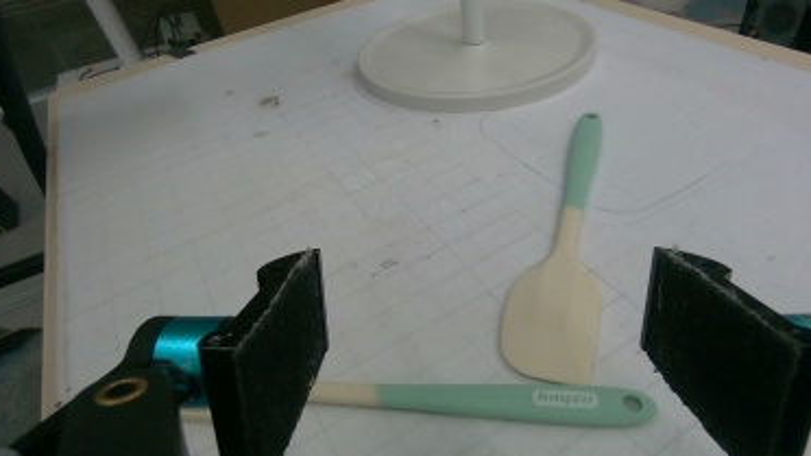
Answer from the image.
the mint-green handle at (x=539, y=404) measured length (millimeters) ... 104
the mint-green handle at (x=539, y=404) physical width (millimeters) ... 13
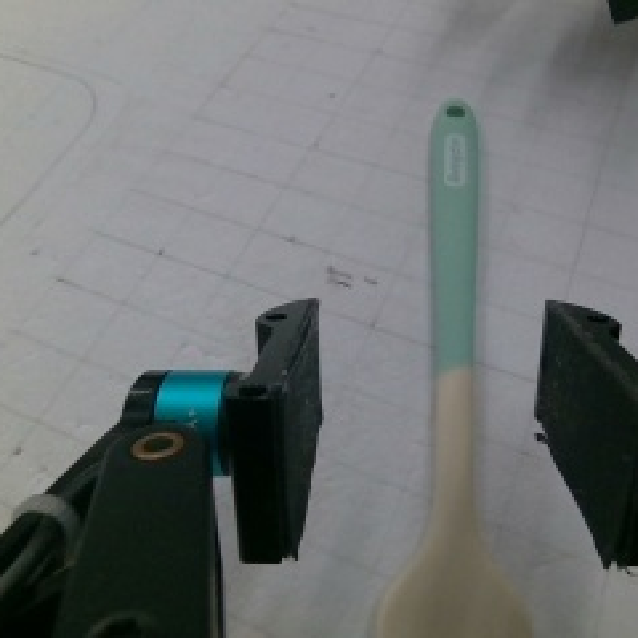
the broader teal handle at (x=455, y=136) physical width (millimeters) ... 14
